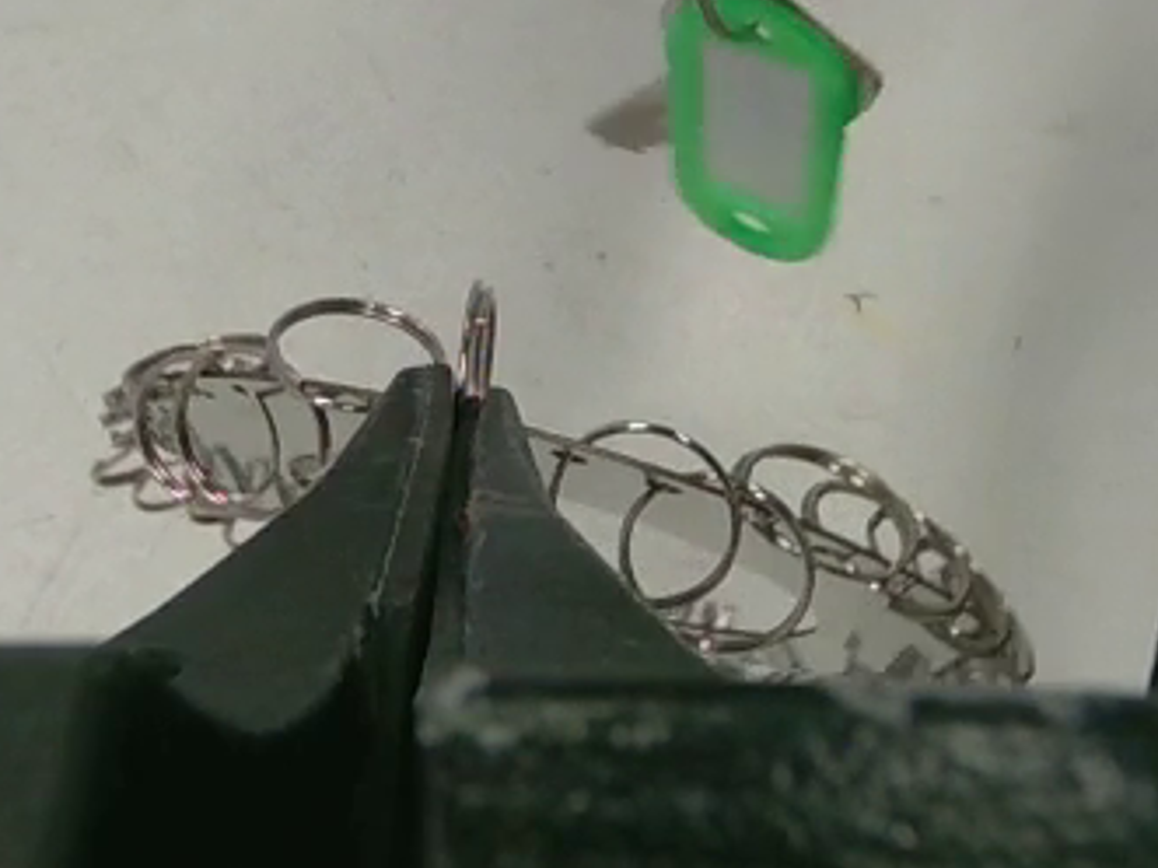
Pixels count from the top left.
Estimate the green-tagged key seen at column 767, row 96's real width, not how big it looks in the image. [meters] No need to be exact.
0.02 meters.
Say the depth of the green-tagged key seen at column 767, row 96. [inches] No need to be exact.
6 inches.
